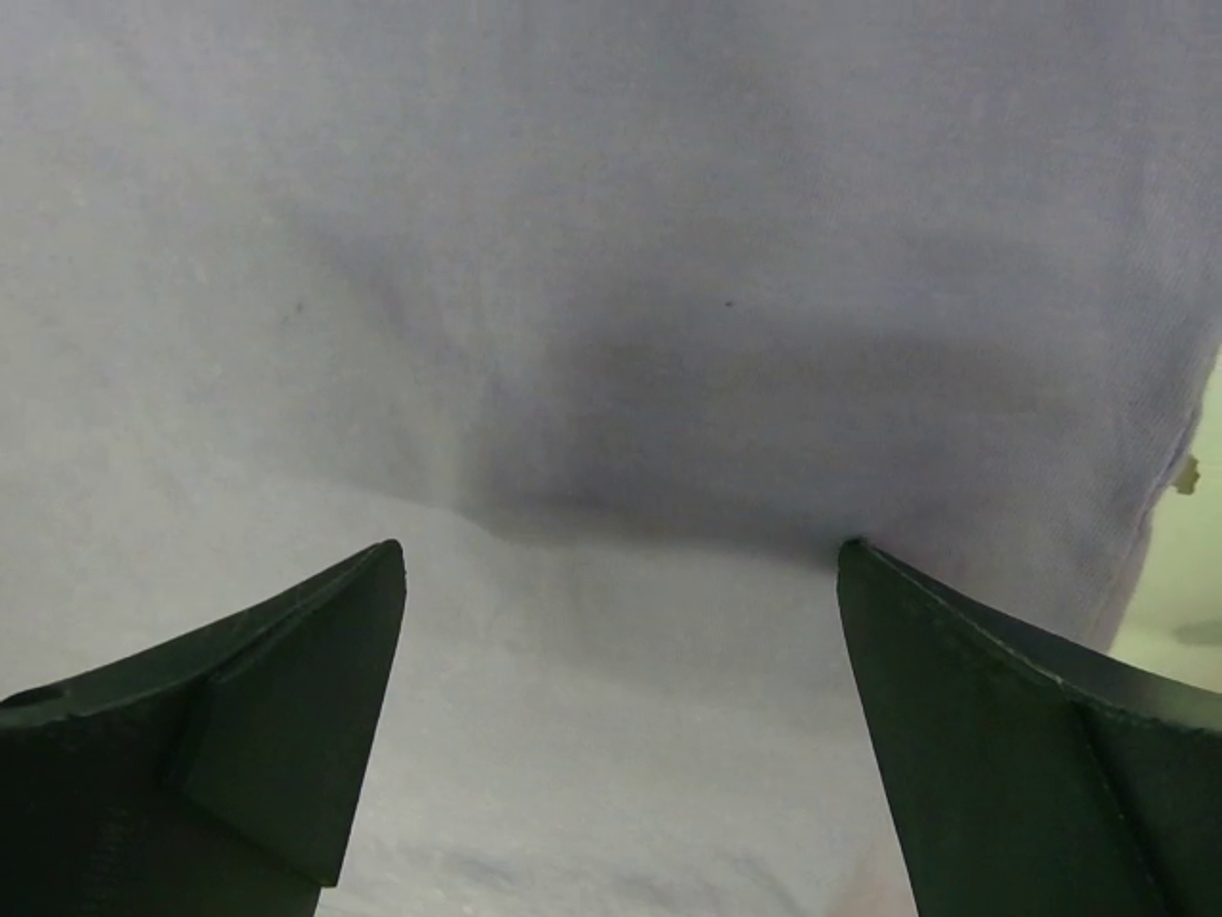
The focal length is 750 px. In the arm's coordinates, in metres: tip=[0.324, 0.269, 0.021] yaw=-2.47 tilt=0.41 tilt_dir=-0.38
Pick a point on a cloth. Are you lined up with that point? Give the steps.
Cloth: pixel (621, 306)
Spot straight below the gripper: (631, 528)
Error right in the image ≈ -0.001 m
Error up in the image ≈ 0.049 m
Image right, in the arm's axes = (cos(yaw), sin(yaw)) = (cos(-2.47), sin(-2.47)) = (-0.783, -0.622)
Image up, in the arm's axes = (-sin(yaw), cos(yaw)) = (0.622, -0.783)
Move = error right × image right + error up × image up = -0.001 × (-0.783, -0.622) + 0.049 × (0.622, -0.783) = (0.031, -0.038) m
Goal = tip + move = (0.324, 0.269) + (0.031, -0.038) = (0.355, 0.231) m
Distance to move = √(0.031² + (-0.038)²) = 0.049 m
Lined up (within 0.02 m)? 0.049 ≥ 0.02, so no
